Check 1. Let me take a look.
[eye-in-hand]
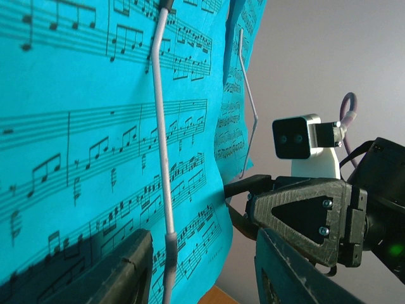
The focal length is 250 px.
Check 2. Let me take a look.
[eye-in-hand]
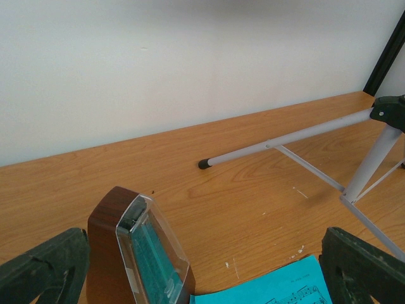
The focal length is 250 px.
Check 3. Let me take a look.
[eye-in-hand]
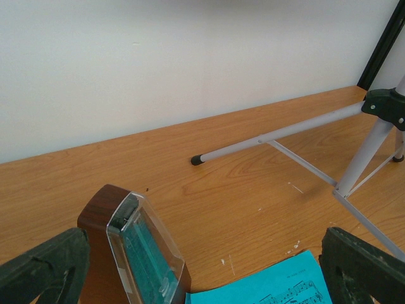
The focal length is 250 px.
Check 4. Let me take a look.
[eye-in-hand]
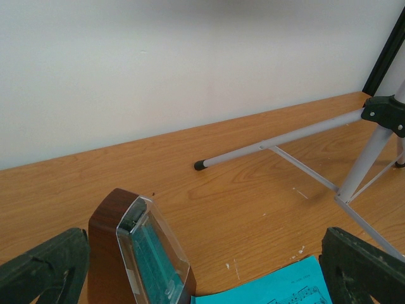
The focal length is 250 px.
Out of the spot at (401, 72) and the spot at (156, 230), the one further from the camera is the spot at (401, 72).
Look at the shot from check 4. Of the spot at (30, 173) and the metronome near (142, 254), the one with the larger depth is the spot at (30, 173).
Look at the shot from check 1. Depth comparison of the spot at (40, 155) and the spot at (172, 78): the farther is the spot at (172, 78).
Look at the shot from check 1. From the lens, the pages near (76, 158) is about 7.4 cm away.
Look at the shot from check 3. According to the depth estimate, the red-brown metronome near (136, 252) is 18.5 cm from the camera.
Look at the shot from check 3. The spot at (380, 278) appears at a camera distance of 6.4 cm.
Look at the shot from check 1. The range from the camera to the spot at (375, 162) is 24.8 cm.
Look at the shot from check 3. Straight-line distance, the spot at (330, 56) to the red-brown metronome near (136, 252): 73.7 cm.
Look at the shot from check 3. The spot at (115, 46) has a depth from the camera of 44.2 cm.
